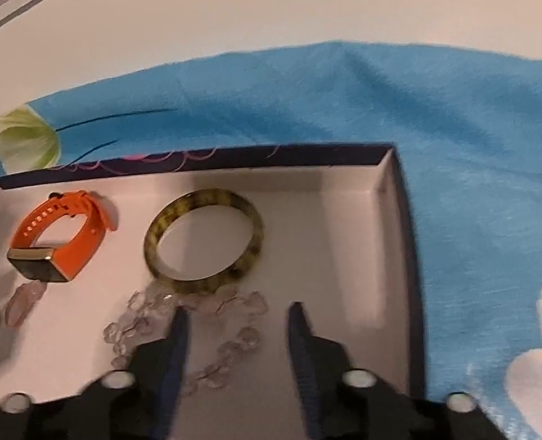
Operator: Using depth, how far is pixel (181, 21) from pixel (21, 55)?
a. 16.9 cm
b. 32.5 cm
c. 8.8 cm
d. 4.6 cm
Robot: a
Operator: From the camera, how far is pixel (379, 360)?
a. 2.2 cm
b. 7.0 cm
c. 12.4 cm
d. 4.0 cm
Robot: c
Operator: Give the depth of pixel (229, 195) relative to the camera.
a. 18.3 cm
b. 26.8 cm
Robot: a
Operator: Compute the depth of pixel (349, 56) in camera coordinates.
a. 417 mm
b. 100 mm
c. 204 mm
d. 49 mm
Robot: c
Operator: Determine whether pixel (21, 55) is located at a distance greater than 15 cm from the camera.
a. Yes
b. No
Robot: a
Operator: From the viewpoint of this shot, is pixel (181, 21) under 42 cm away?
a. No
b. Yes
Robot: b
